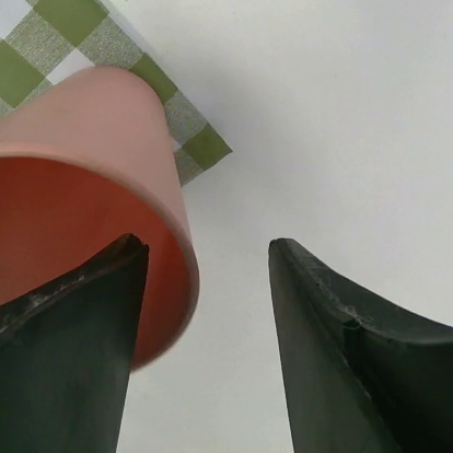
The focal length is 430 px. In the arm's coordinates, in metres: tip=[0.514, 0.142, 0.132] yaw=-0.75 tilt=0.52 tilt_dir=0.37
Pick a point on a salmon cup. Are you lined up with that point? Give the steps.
Salmon cup: pixel (31, 222)
Where the gripper would land: (165, 149)
Error right in the image ≈ -0.065 m
Error up in the image ≈ -0.008 m
Image right, in the arm's axes = (cos(yaw), sin(yaw)) = (cos(-0.75), sin(-0.75)) = (0.732, -0.682)
Image up, in the arm's axes = (-sin(yaw), cos(yaw)) = (0.682, 0.732)
Move = error right · image right + error up · image up = -0.065 · (0.732, -0.682) + (-0.008) · (0.682, 0.732) = (-0.053, 0.038) m
New position = tip + move = (0.514, 0.142) + (-0.053, 0.038) = (0.461, 0.180) m
Distance to move = √((-0.053)² + 0.038²) = 0.065 m
Lined up (within 0.02 m)? 0.065 ≥ 0.02, so no
